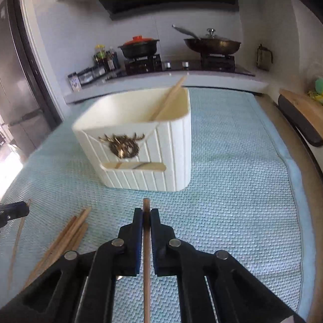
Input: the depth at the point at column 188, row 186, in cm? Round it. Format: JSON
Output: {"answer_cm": 25}
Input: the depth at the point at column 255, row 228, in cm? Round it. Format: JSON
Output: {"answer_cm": 18}
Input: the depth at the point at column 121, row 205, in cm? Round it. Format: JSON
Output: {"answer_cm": 24}
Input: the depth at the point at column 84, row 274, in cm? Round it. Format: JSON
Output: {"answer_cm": 5}
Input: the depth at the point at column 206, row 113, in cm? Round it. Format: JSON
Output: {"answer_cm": 41}
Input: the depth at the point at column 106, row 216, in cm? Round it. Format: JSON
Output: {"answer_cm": 22}
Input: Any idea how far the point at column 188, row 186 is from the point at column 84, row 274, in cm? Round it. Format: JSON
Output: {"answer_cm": 22}
